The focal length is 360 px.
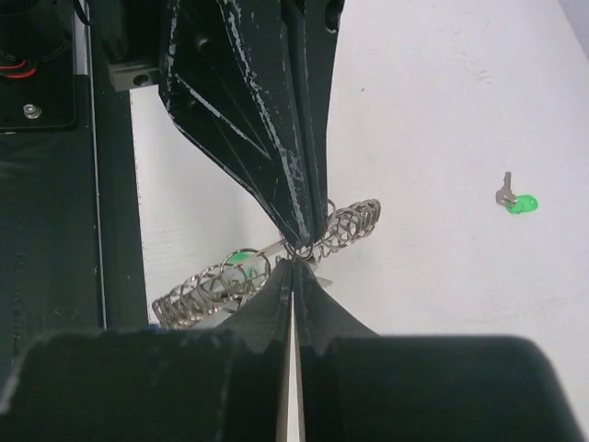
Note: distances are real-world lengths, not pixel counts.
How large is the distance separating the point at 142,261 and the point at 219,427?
1.073ft

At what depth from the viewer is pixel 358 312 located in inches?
14.06

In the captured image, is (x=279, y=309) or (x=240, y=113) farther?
(x=240, y=113)

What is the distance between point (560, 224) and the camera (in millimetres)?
454

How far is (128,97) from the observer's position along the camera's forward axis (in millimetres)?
375

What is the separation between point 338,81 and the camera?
1.455ft

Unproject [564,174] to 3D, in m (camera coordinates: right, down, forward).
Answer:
(0.366, -0.070, 0.483)

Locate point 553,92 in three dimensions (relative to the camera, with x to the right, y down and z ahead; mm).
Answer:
(385, -199, 530)

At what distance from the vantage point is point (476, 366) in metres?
0.03

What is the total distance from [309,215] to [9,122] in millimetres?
342

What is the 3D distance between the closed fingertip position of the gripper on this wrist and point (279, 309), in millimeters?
57

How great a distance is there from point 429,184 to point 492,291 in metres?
0.14

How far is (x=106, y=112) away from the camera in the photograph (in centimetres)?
36.4

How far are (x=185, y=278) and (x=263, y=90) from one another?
0.25 metres

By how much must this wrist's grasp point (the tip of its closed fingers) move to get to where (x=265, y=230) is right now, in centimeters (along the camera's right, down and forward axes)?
(-2.9, -1.3, 21.2)

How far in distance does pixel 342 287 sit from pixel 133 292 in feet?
0.64

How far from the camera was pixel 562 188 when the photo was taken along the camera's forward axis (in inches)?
18.68

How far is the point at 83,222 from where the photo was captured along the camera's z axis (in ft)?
1.06

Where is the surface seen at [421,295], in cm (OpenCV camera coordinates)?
(13.4, 7.3, 37.9)

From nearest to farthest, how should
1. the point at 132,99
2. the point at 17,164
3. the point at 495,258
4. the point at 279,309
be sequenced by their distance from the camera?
the point at 279,309 → the point at 17,164 → the point at 132,99 → the point at 495,258

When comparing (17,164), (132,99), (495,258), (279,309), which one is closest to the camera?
(279,309)

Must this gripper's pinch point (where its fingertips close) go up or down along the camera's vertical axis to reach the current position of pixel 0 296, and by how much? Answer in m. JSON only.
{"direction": "down", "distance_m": 0.039}

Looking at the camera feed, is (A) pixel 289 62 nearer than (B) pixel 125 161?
Yes

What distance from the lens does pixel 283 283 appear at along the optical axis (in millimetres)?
114

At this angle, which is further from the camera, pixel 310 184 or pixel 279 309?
pixel 310 184

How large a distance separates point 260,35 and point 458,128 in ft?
1.41

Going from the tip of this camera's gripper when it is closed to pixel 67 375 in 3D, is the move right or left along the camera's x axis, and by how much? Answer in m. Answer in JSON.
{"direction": "left", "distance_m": 0.019}
